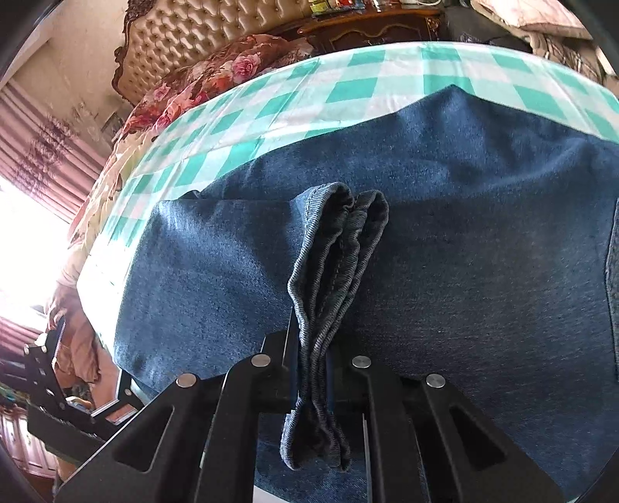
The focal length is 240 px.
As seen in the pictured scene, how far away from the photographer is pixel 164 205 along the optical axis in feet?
0.77

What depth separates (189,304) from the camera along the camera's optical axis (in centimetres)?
17.4

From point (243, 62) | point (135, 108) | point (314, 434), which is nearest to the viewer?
point (314, 434)

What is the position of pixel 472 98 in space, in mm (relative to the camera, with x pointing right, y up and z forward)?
(127, 125, 125)

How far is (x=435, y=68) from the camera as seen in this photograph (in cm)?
19.5

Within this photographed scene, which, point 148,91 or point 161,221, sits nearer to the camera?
point 161,221

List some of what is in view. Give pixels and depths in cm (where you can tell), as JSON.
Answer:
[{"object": "spread denim", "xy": [483, 240], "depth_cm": 9.9}, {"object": "dark wooden cabinet", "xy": [371, 23]}, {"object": "pants", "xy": [332, 271], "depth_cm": 11.7}, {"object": "bright window", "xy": [27, 201]}]

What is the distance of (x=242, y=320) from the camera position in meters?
0.15

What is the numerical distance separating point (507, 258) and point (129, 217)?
56.5cm

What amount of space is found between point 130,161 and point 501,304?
0.97m

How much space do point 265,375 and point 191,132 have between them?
1.708 feet

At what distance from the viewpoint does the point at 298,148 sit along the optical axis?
0.19 meters

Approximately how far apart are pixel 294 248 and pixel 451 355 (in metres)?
0.11

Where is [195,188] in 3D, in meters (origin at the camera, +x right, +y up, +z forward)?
(-0.152, 0.089, 0.278)

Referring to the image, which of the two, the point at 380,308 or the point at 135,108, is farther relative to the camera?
the point at 135,108

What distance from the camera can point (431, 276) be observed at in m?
0.11

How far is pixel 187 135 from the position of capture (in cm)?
42.7

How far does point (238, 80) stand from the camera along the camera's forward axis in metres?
0.73
